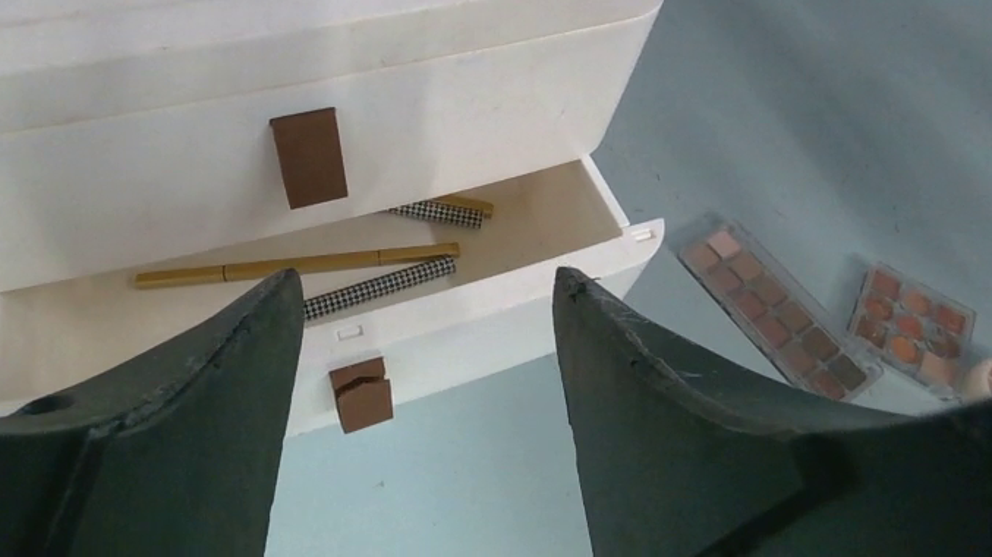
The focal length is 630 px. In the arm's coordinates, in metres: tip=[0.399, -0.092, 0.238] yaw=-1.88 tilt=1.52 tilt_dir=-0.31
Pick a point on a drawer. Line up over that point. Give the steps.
Drawer: at (463, 326)
Spot straight below the gripper: (405, 495)
Offset right in the image ≈ 0.018 m
Offset up in the image ≈ 0.029 m
Image right, in the arm's axes = (cos(yaw), sin(yaw)) = (cos(-1.88), sin(-1.88)) = (-0.304, -0.953)
Image up, in the arm's axes = (-sin(yaw), cos(yaw)) = (0.953, -0.304)
Move = offset right × image right + offset up × image up = 0.018 × (-0.304, -0.953) + 0.029 × (0.953, -0.304) = (0.022, -0.026) m
Goal = tip + move = (0.399, -0.092) + (0.022, -0.026) = (0.421, -0.118) m
Distance to move = √(0.022² + (-0.026)²) = 0.034 m
Lined up before moving (within 0.02 m)? 0.034 ≥ 0.02, so no
